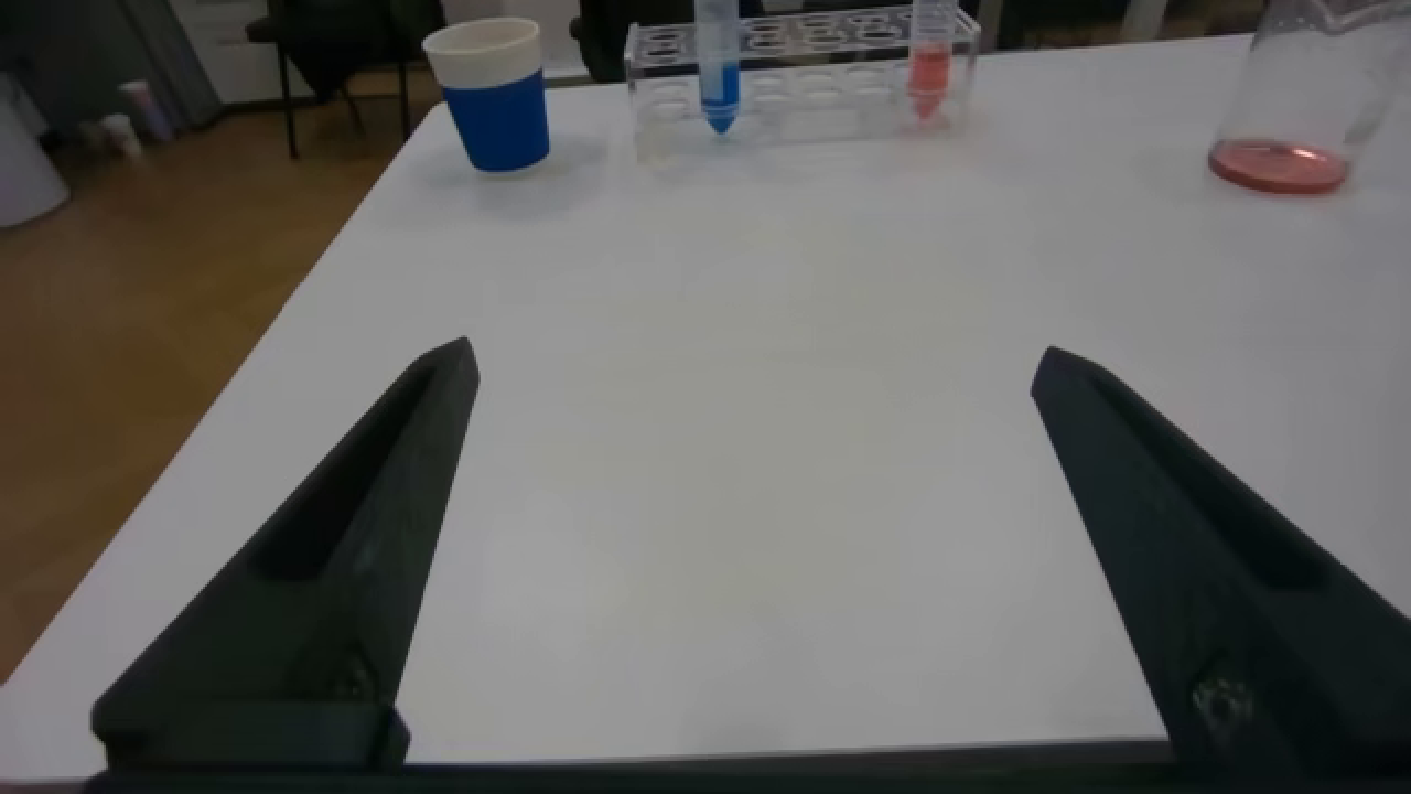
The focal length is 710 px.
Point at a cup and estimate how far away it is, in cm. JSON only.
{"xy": [481, 54], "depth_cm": 44.3}
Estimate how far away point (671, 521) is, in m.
0.279
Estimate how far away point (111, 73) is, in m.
2.533
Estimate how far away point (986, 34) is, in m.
2.579
